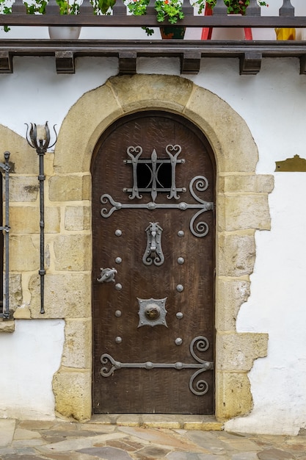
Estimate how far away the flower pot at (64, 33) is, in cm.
459.0
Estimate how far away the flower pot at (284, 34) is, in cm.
479.3
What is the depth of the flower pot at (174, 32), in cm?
462.5
